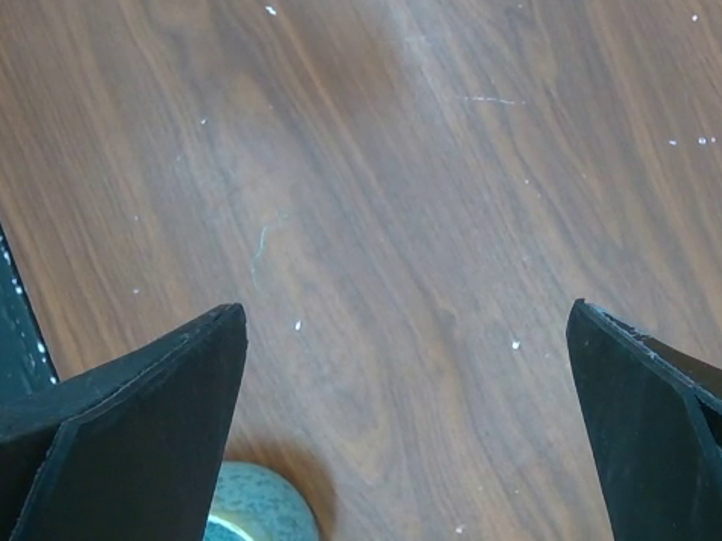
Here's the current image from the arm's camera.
> Tell me the distance from the viewpoint to the surface at (369, 147). Spell it out.
Thirty-nine centimetres.
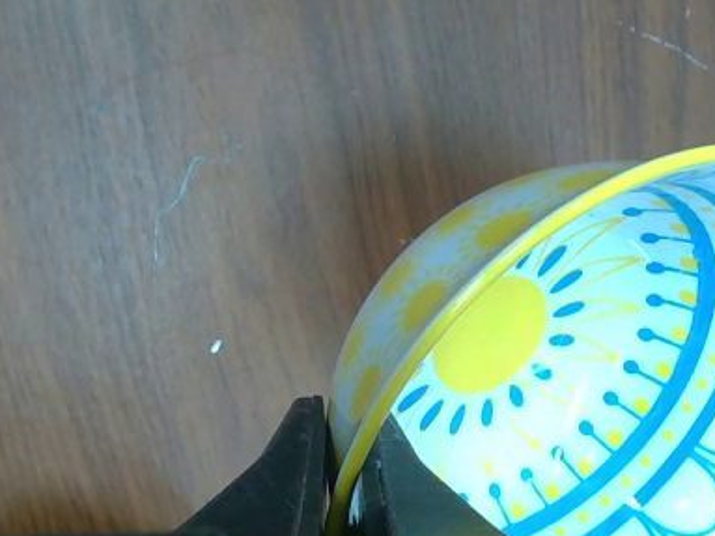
> Tell me the distance from the viewpoint to the surface at (374, 352). Spell it out.
Twelve centimetres.
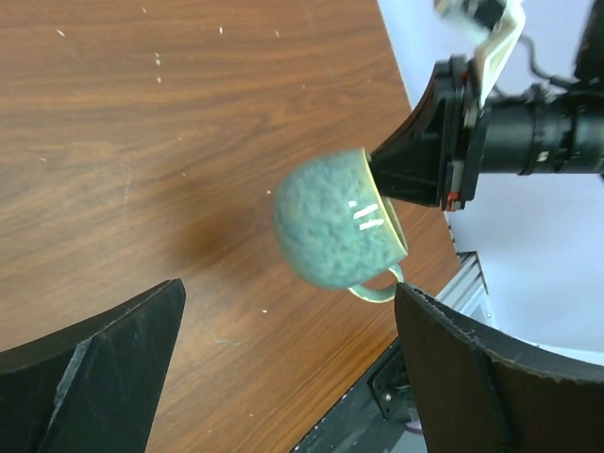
> Tell me the distance from the viewpoint to the surface at (289, 169). Spell it out.
Forty-seven centimetres.
